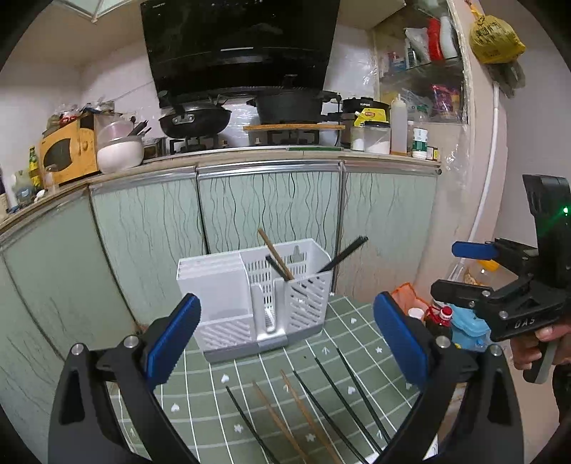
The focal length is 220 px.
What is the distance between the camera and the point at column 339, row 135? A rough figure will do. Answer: around 107cm
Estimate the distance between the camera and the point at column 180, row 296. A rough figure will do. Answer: around 77cm
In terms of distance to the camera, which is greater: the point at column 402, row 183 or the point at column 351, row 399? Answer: the point at column 402, row 183
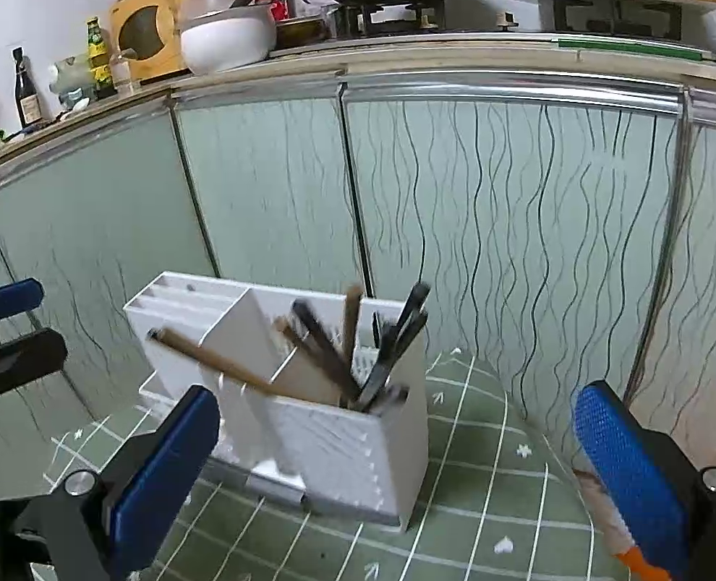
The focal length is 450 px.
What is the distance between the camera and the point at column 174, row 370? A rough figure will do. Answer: around 35cm
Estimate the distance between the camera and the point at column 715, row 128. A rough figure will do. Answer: around 32cm
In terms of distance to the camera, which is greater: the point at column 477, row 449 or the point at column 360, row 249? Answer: the point at column 360, row 249
